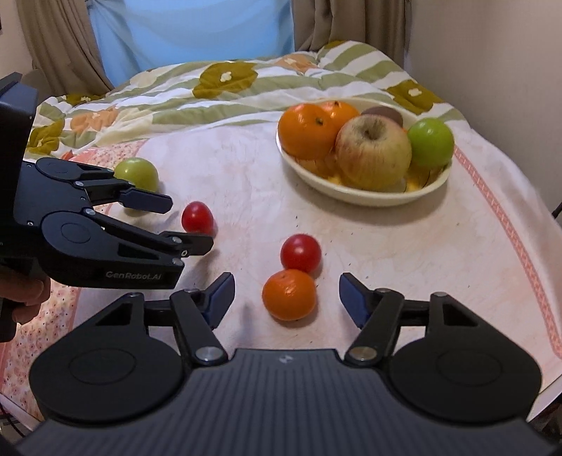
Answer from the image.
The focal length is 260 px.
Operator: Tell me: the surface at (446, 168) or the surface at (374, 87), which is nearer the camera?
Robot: the surface at (446, 168)
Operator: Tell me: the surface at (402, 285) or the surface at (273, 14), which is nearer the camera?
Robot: the surface at (402, 285)
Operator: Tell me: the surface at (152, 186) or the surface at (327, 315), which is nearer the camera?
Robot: the surface at (327, 315)
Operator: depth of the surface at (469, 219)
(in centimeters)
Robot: 22.8 cm
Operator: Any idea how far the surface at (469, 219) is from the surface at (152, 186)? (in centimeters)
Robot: 33.6 cm
